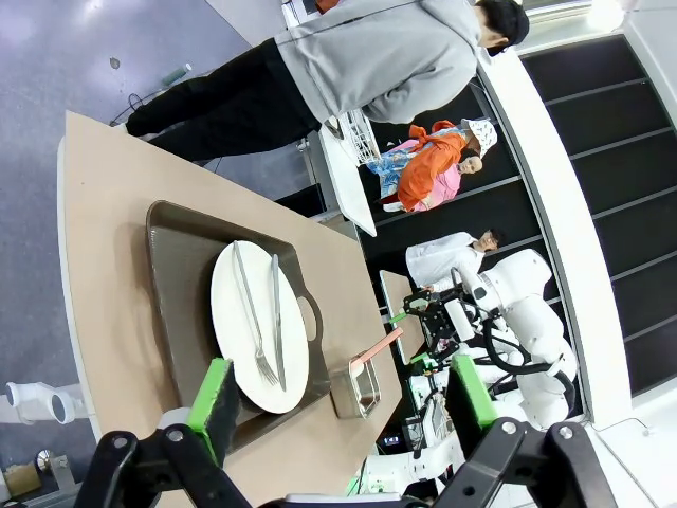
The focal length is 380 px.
So how far is the tray seen at x=179, y=286 from point x=388, y=276 in inches? Answer in a sentence. The real-world distance between the tray seen at x=179, y=286 and point x=388, y=276 is approximately 79 inches.
distance from camera to the tray seen at x=179, y=286 in inches? Answer in a sentence. The image puts the tray seen at x=179, y=286 at a depth of 17 inches.
what is distance of point x=143, y=269 to the camera
Answer in inches. Answer in a sentence. The distance from the camera to point x=143, y=269 is 15 inches.
Figure out whether point x=81, y=452 or point x=518, y=82 is nearer the camera. Answer in a sentence. Weighing point x=518, y=82 against point x=81, y=452 for camera distance, the nearer is point x=81, y=452.
